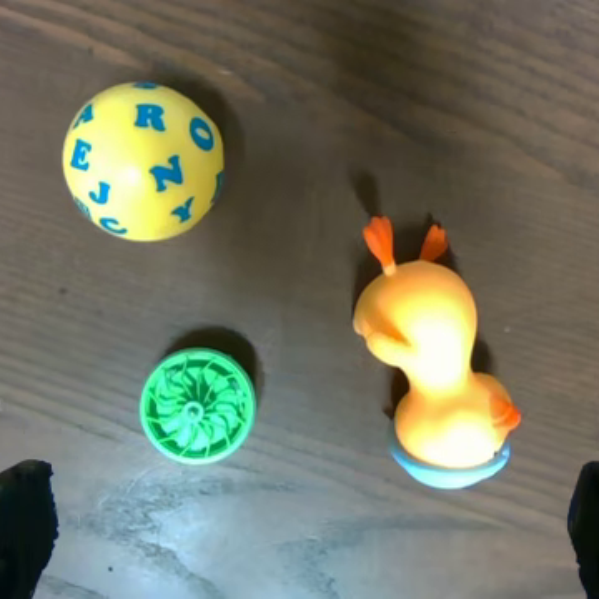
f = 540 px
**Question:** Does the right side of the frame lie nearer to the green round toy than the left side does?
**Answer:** no

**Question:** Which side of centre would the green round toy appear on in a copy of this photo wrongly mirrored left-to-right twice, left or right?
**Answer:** left

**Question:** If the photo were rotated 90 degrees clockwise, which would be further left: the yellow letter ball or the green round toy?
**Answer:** the green round toy

